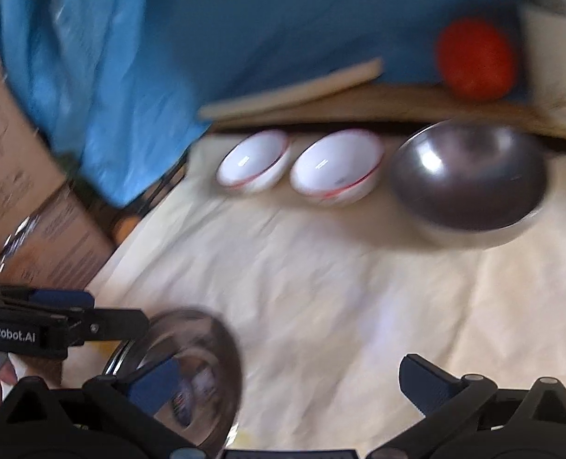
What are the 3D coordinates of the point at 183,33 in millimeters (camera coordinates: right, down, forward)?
(-118, -240, 351)

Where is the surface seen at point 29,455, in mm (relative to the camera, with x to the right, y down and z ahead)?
(-48, 40, 40)

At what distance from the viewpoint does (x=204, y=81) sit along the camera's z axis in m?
0.408

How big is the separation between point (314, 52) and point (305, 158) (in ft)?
0.427

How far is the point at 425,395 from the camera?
0.098 meters

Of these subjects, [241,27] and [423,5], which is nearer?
[423,5]

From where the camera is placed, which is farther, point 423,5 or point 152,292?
point 152,292

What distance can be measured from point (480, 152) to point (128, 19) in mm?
344

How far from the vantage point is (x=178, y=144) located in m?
0.437

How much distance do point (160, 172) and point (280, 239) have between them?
19.8cm

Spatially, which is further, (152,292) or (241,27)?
(152,292)

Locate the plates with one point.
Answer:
(197,370)

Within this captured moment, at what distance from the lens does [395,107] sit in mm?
315

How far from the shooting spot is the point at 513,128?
0.787 ft

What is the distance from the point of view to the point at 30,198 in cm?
28.6

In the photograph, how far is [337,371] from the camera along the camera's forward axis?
0.828ft

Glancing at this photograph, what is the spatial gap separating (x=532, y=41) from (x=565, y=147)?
11.4cm

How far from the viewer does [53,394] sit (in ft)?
0.207
